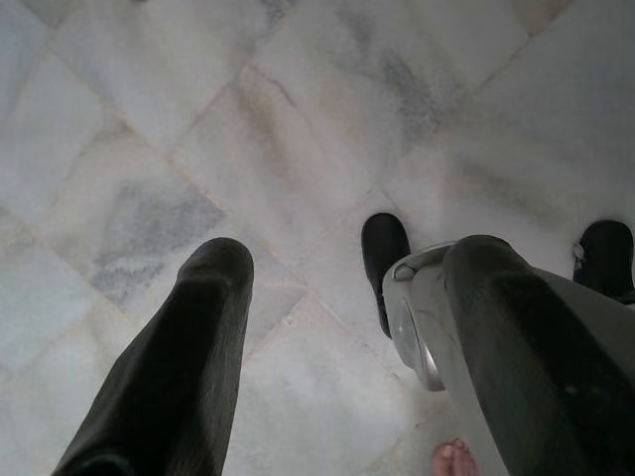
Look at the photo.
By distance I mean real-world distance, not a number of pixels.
As the crow flies, pixel 84,62 to pixel 263,18 is 0.29 metres.
Pixel 340,91 sits 0.58 metres from the camera.
The straight-line distance between pixel 442,19 and pixel 340,91 is 0.17 metres.
